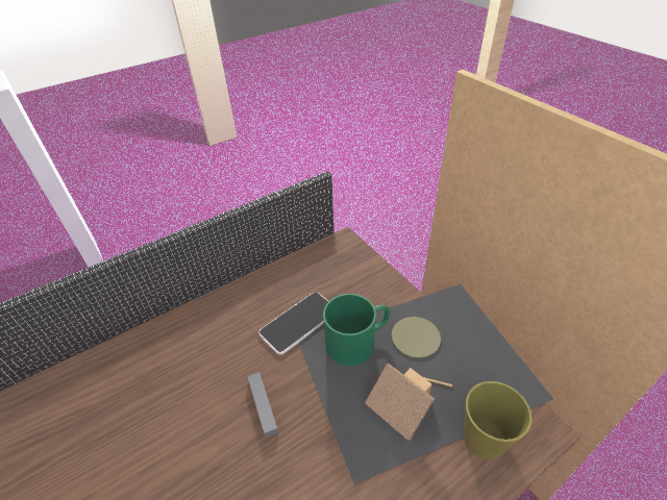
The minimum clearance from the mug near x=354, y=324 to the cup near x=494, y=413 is 0.18 metres.
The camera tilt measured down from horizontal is 44°.
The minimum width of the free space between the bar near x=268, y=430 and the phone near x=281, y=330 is 0.05 metres.
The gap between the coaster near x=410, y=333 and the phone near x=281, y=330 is 0.11 metres.
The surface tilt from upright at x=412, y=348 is 90°.
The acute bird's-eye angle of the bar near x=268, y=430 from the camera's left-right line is 68°.
